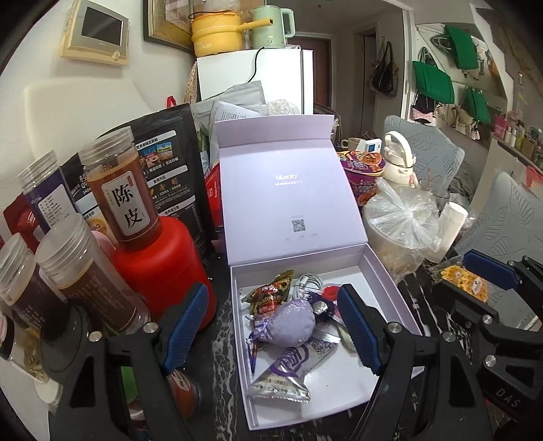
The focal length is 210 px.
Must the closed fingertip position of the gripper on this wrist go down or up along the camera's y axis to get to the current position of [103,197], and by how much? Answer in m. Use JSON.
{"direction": "up", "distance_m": 0.063}

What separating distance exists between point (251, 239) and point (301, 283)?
4.12 inches

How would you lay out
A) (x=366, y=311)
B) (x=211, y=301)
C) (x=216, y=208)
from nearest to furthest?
(x=366, y=311), (x=211, y=301), (x=216, y=208)

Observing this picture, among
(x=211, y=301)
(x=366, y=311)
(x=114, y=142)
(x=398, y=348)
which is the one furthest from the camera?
(x=211, y=301)

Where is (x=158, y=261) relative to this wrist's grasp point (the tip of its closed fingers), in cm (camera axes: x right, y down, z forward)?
(-11.1, -0.3, 5.5)

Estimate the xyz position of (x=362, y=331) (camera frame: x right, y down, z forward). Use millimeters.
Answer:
(40, 44, 76)

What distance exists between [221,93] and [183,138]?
0.918 ft

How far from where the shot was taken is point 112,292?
0.133m

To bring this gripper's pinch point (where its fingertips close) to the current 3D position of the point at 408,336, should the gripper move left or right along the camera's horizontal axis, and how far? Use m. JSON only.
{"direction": "right", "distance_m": 0.056}

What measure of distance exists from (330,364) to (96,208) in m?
0.371

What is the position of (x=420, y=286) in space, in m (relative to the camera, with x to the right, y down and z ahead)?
(0.277, 0.105, 0.299)

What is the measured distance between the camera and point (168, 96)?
0.579 metres

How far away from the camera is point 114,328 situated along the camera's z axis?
0.437 feet

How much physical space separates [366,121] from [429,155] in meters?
2.426

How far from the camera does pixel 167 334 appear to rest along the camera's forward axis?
0.069m

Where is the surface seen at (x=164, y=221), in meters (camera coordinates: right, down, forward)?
(-0.126, -0.010, 0.225)

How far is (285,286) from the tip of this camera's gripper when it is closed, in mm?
158

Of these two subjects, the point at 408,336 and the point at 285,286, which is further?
the point at 285,286

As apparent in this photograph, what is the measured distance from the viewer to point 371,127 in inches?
93.08

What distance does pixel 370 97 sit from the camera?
7.131 feet

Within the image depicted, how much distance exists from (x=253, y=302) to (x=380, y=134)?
2.392 meters

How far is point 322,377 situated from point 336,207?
25.9cm

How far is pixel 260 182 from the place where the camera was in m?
0.341

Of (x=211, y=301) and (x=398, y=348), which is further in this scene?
(x=211, y=301)

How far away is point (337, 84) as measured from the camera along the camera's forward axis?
2.763m

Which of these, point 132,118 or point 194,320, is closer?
point 194,320

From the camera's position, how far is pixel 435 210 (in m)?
0.293
